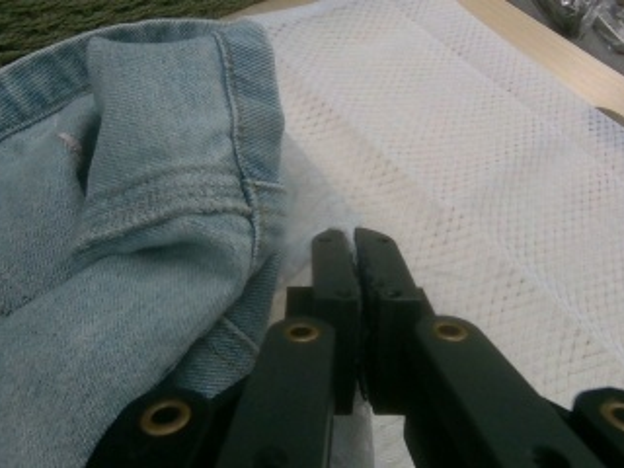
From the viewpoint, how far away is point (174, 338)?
97 mm

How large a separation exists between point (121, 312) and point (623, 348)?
0.803ft

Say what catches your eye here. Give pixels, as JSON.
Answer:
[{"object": "mesh cloth", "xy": [529, 195]}]

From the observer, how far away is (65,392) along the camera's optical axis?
0.087m

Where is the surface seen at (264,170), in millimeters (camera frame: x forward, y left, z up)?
(136, 15, 20)

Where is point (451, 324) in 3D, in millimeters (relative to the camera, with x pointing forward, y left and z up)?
(71, -23, -15)

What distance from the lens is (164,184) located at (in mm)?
112

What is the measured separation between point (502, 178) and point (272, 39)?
0.183 meters

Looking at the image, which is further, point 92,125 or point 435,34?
point 435,34

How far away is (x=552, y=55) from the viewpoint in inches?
14.14

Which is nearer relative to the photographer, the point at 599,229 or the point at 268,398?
the point at 268,398

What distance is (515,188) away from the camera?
0.267 metres

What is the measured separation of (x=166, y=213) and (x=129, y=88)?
51mm

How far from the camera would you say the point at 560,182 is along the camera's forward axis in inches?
10.93

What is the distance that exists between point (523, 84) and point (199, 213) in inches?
12.14

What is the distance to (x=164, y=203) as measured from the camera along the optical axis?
0.356 feet

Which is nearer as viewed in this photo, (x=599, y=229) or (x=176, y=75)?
(x=176, y=75)

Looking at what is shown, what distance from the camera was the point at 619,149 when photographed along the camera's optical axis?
0.306 m
